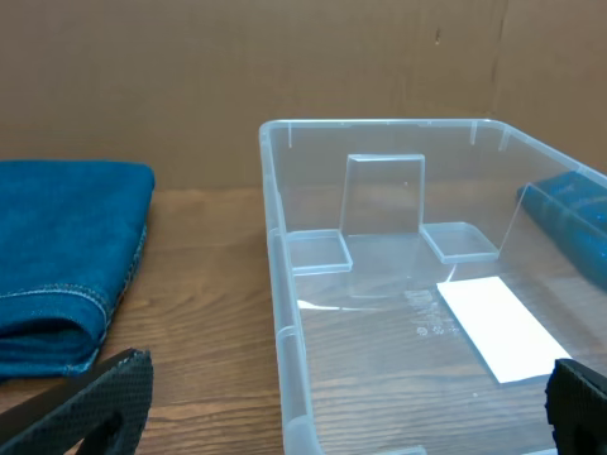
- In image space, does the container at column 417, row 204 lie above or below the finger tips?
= above
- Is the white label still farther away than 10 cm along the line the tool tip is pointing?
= yes
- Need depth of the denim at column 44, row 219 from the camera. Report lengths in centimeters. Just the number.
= 38.4
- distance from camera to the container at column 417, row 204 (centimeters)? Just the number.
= 48.7
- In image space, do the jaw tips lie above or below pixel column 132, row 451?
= above
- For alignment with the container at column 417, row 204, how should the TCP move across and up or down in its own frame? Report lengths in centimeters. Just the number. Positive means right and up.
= [8.1, -11.6]
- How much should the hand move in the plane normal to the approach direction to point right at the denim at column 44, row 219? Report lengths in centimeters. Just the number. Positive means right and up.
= [-28.7, -8.9]
